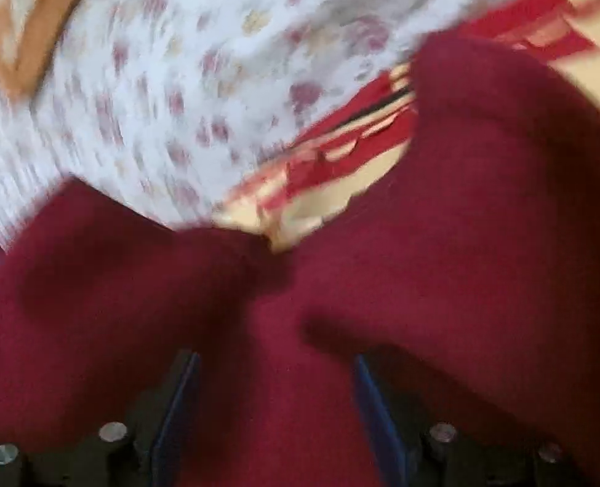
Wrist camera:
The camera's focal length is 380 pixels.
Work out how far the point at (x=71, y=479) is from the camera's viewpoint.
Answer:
5 centimetres or so.
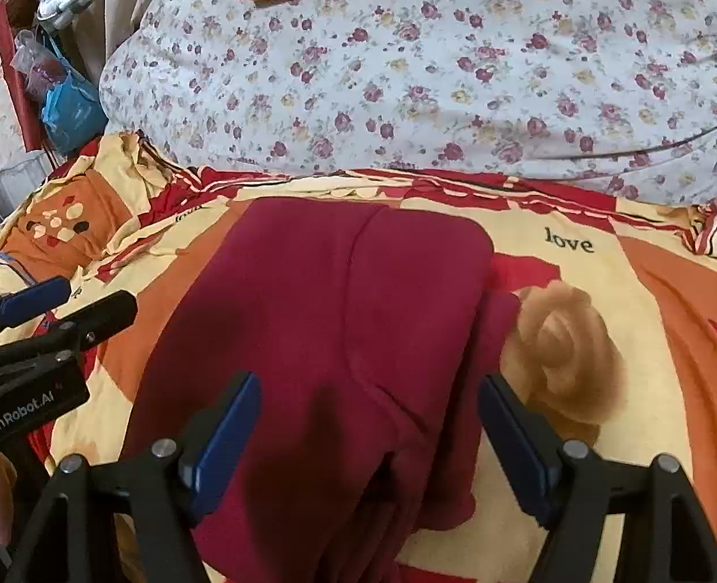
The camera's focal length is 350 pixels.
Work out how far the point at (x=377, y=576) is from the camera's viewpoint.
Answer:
12 centimetres or so.
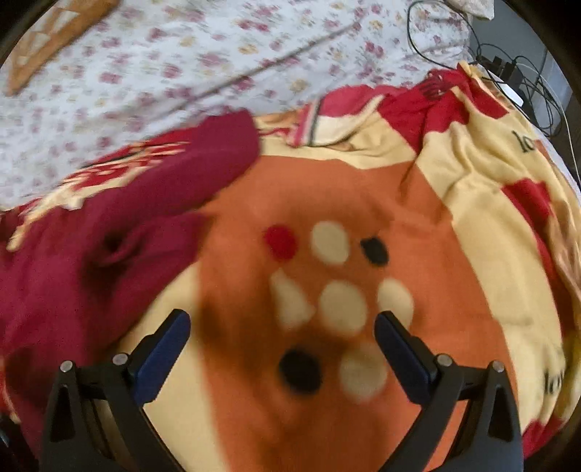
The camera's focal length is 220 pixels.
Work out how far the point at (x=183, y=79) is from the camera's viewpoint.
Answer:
23 centimetres or so.
